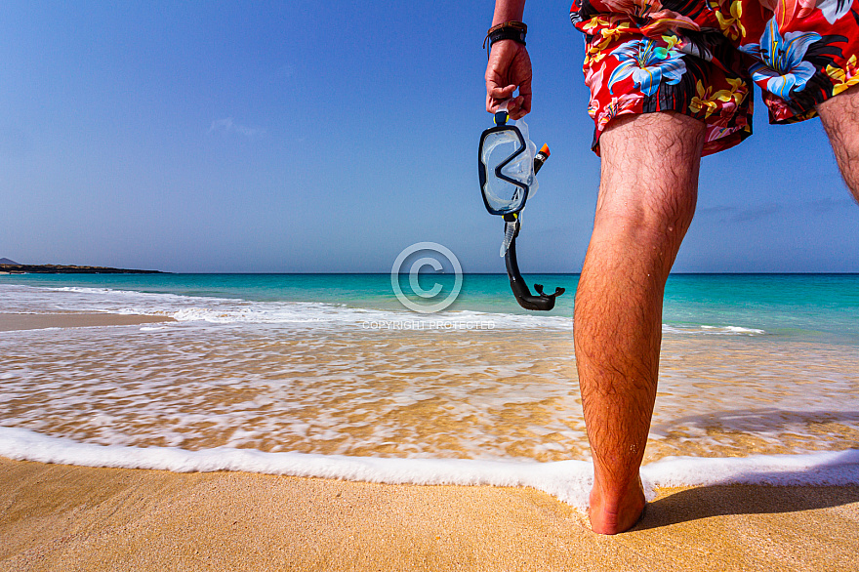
Operator: Where along the depth axis is the snorkel mask, counting from the camera? (in centimetres) Leave out the unit.
Robot: 98.1
Operator: real length of the snorkel mask? (in centimetres) Leave out the unit.
Robot: 37.1
Operator: What's the distance to the mask lens from the camera position? (in centimetres) Leave out the unit.
Robot: 98.3
Operator: How much distance lies between the mask lens located at (x=511, y=170) and the snorkel mask located at (x=511, y=194), point to point? (in centimetres) Leave out the unit.
Robot: 4.6
Operator: From end to end, how long is the mask lens? (in centimetres) Leave out the unit.
Robot: 15.4
